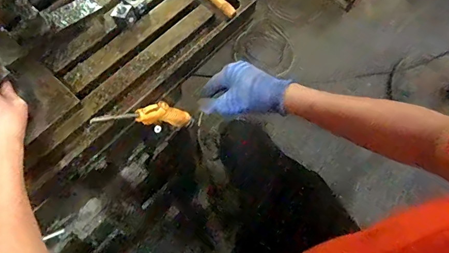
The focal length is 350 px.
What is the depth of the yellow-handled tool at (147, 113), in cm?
53.5
